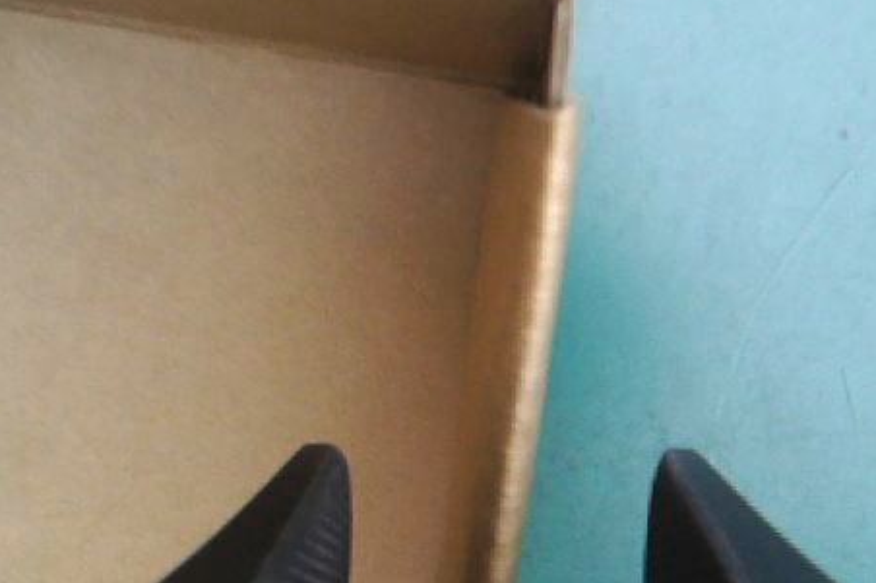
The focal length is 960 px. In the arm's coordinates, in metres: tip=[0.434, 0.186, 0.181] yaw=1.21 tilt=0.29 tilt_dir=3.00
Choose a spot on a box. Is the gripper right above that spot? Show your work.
Box: at (221, 175)
Going straight down, the gripper lands at: (519, 378)
Gap right in the picture ≈ -0.064 m
Gap up in the picture ≈ 0.044 m
Picture right, in the arm's axes = (cos(yaw), sin(yaw)) = (cos(1.21), sin(1.21)) = (0.353, 0.936)
Picture up, in the arm's axes = (-sin(yaw), cos(yaw)) = (-0.936, 0.353)
Move = gap right · picture right + gap up · picture up = -0.064 · (0.353, 0.936) + 0.044 · (-0.936, 0.353) = (-0.064, -0.044) m
New position = tip + move = (0.434, 0.186) + (-0.064, -0.044) = (0.370, 0.142) m
Distance to move = √((-0.064)² + (-0.044)²) = 0.078 m
Lined up (within 0.02 m)? 0.078 ≥ 0.02, so no
